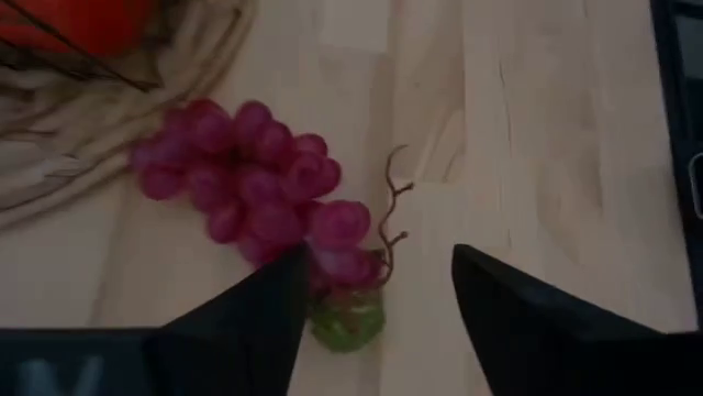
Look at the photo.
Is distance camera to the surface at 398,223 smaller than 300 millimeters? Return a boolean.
true
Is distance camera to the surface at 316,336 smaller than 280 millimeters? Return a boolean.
true
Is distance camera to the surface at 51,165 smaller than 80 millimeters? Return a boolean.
false
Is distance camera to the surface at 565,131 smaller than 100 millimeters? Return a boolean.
false
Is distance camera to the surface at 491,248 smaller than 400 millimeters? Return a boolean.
true
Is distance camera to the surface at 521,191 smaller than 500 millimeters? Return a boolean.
true
